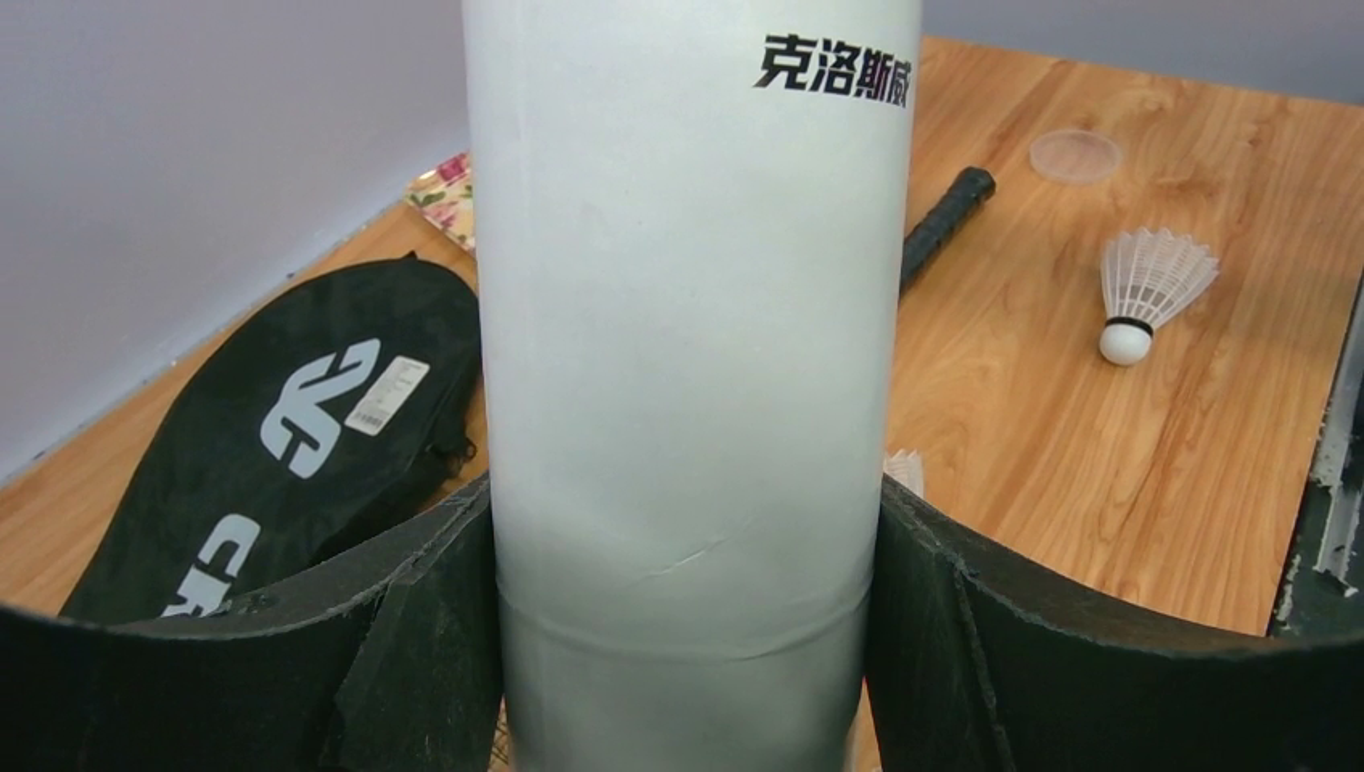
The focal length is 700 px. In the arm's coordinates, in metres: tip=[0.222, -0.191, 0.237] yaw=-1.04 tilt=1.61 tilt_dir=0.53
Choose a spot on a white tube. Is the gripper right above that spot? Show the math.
White tube: pixel (690, 322)
Going straight down, the gripper lands at: (687, 474)
Offset right in the picture ≈ 0.012 m
Offset up in the picture ≈ -0.025 m (as if seen from straight overhead; perspective puts the point's pixel above the landing spot)
Picture right, in the arm's axes = (cos(yaw), sin(yaw)) = (cos(-1.04), sin(-1.04)) = (0.506, -0.862)
Picture up, in the arm's axes = (-sin(yaw), cos(yaw)) = (0.862, 0.506)
Move = offset right · picture right + offset up · picture up = 0.012 · (0.506, -0.862) + (-0.025) · (0.862, 0.506) = (-0.015, -0.023) m
New position = tip + move = (0.222, -0.191) + (-0.015, -0.023) = (0.207, -0.214) m
Length of the move = √((-0.015)² + (-0.023)²) = 0.027 m
Lined up (within 0.02 m)? 0.027 ≥ 0.02, so no
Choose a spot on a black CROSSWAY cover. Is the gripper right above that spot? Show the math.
Black CROSSWAY cover: pixel (290, 451)
Going straight down, the gripper lands at: (687, 474)
Offset right in the picture ≈ -0.309 m
Offset up in the picture ≈ 0.187 m
Picture right, in the arm's axes = (cos(yaw), sin(yaw)) = (cos(-1.04), sin(-1.04)) = (0.506, -0.862)
Picture up, in the arm's axes = (-sin(yaw), cos(yaw)) = (0.862, 0.506)
Move = offset right · picture right + offset up · picture up = -0.309 · (0.506, -0.862) + 0.187 · (0.862, 0.506) = (0.005, 0.361) m
New position = tip + move = (0.222, -0.191) + (0.005, 0.361) = (0.227, 0.170) m
Length of the move = √(0.005² + 0.361²) = 0.361 m
Lined up (within 0.02 m)? 0.361 ≥ 0.02, so no
